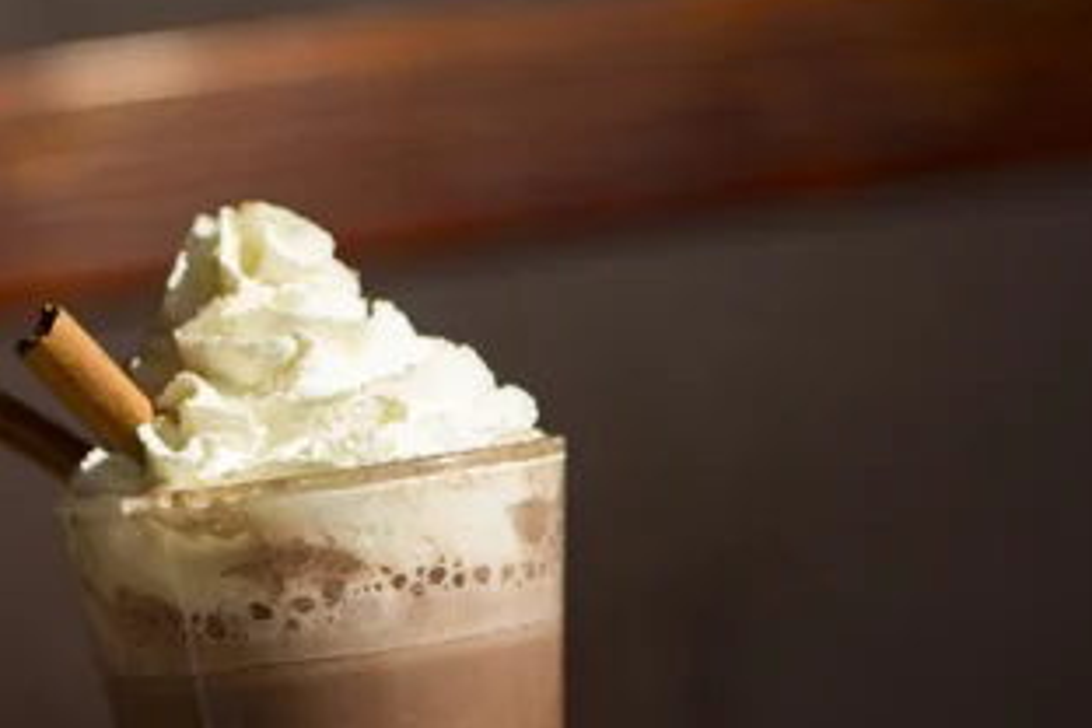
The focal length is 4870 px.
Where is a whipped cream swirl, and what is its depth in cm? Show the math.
Pixel: (295, 369)
Edges: (141, 355), (533, 400)
Size in the image = √((533 - 141)² + (400 - 355)²) = 395 px
Physical size ≈ 6.0 cm
Distance from the camera = focal length · physical size / size in the image = 4870 · 6.0 / 395 = 74.0 cm
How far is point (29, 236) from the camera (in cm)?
132.2
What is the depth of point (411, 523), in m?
0.735
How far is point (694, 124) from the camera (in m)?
1.358
